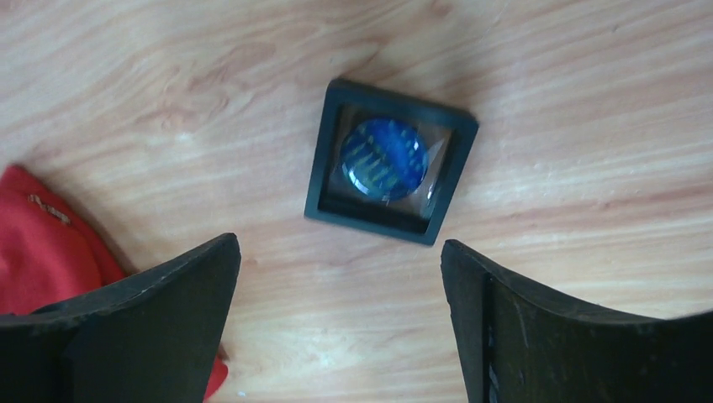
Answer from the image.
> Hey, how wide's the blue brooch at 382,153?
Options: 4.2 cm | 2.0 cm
4.2 cm
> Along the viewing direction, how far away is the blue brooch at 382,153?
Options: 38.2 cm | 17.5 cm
17.5 cm
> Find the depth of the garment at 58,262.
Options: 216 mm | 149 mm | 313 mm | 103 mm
216 mm
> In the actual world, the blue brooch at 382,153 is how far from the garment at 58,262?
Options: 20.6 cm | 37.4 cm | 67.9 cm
20.6 cm
